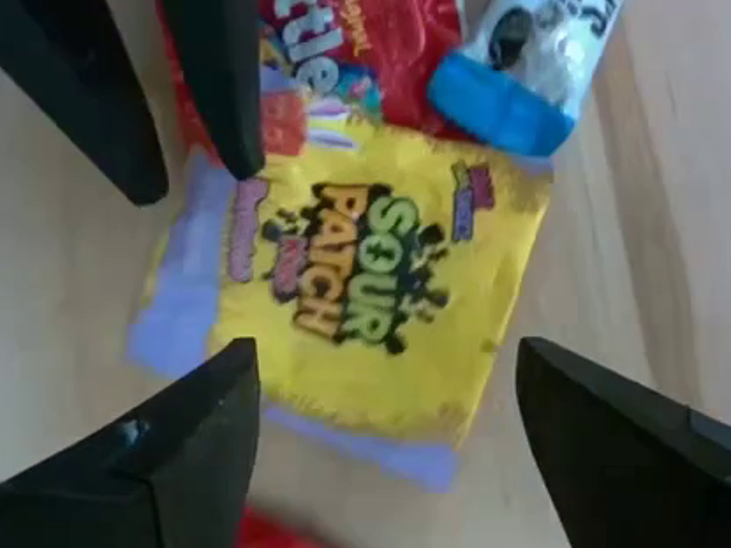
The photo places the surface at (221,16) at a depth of 91 mm.
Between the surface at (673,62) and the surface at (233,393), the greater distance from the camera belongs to the surface at (673,62).
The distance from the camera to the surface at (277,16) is 131 mm.
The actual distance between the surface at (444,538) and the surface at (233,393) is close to 73 mm.
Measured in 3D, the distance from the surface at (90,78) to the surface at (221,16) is 28 mm.
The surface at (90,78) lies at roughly 100 mm from the camera.
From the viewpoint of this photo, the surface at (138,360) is 136 mm away.
